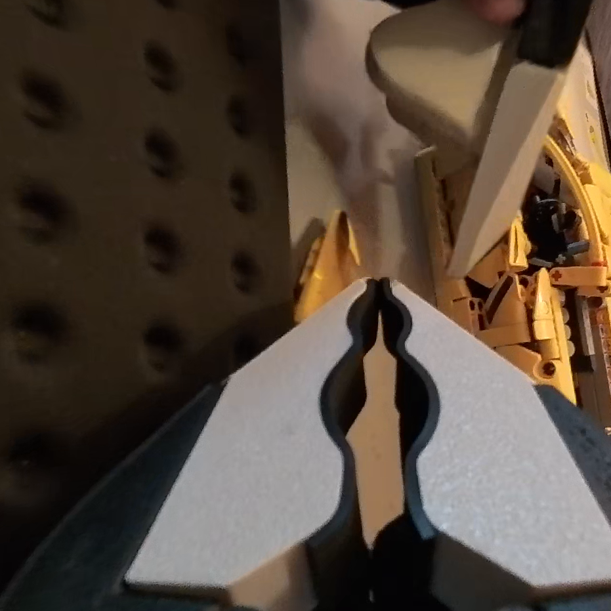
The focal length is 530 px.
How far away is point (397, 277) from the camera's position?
219mm

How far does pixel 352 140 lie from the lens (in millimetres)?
216

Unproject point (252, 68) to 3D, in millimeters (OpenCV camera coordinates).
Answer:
(-12, -65, 155)

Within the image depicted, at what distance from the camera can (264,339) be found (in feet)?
0.46

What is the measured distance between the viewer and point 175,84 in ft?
0.43

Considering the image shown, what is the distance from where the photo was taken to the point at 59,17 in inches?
4.48

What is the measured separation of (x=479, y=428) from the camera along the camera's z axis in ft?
0.27

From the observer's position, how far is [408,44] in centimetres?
15.4

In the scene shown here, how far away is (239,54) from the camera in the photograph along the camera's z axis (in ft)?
0.50

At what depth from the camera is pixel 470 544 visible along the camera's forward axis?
63 mm
